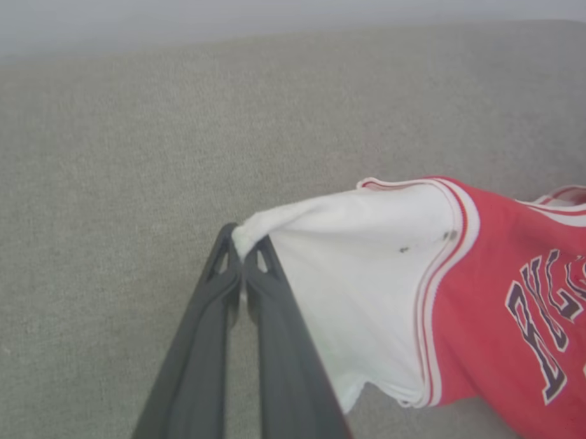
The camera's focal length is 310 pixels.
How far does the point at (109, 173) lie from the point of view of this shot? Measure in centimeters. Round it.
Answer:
24 cm
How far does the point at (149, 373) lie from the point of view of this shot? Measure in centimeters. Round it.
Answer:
19 cm
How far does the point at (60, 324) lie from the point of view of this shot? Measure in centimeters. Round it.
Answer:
19 cm
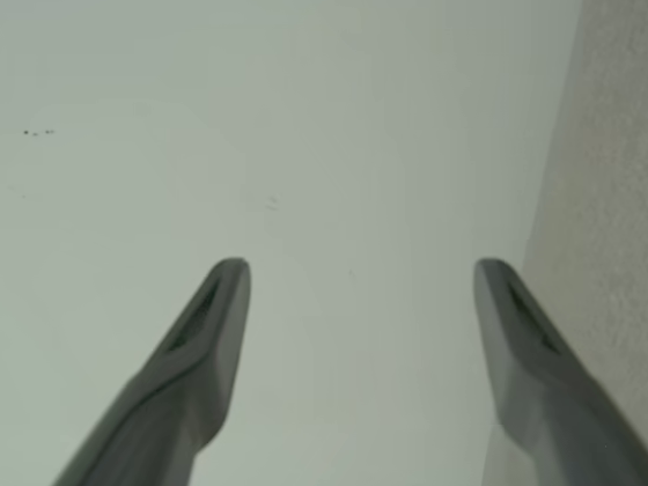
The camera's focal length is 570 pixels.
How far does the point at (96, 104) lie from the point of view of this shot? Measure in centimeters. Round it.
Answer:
61 cm
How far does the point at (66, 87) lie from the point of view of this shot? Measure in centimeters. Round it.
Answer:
60 cm
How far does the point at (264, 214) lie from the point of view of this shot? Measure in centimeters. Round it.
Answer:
68 cm
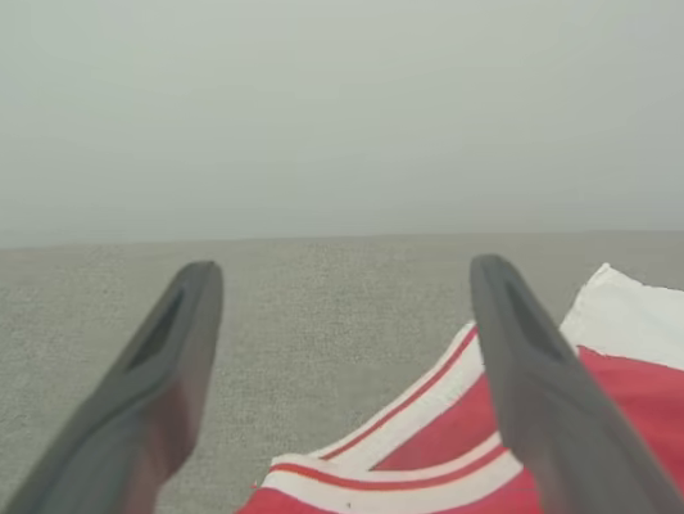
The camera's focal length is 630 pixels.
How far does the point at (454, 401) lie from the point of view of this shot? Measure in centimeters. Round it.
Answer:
29 cm
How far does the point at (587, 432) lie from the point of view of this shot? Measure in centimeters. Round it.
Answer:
7 cm
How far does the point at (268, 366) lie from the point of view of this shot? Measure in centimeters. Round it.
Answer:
32 cm
